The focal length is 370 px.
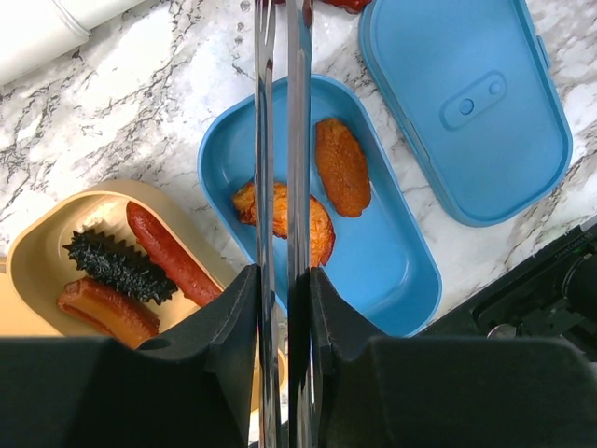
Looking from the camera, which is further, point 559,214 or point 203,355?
point 559,214

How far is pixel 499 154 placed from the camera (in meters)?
0.256

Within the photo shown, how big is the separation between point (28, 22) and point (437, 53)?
227mm

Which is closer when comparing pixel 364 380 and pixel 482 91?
pixel 364 380

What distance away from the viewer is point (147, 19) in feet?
0.691

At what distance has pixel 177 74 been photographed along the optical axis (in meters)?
0.223

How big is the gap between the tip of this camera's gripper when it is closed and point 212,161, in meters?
0.114

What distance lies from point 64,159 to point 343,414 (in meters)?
0.248

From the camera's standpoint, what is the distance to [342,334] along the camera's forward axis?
8.0cm

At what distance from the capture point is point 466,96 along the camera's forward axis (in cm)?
24.0

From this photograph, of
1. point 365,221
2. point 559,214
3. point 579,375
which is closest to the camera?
point 579,375

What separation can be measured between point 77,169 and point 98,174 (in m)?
0.013

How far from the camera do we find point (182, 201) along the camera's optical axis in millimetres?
249

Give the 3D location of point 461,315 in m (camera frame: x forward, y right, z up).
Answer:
(0.309, 0.136, -0.074)

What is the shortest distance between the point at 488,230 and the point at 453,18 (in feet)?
0.505

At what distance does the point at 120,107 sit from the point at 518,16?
255 millimetres

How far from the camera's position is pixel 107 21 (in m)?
0.209

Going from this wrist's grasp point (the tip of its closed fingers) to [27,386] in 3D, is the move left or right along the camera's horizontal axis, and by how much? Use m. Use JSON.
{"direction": "left", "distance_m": 0.017}

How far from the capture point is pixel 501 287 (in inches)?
11.87

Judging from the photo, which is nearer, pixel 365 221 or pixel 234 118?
pixel 234 118

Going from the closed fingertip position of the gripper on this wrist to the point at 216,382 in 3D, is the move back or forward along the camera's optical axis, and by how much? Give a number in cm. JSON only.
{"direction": "back", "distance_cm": 8.5}

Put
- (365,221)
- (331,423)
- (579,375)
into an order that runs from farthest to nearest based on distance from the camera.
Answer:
(365,221) > (331,423) > (579,375)

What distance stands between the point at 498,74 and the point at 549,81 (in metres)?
0.036

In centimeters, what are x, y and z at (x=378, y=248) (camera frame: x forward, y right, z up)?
(27.2, 5.7, -1.5)

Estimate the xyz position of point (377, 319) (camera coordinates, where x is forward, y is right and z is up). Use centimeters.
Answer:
(28.0, 5.8, -7.0)

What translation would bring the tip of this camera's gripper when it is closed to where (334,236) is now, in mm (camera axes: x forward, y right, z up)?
(102, 29, 13)

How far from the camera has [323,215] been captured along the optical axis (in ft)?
0.799
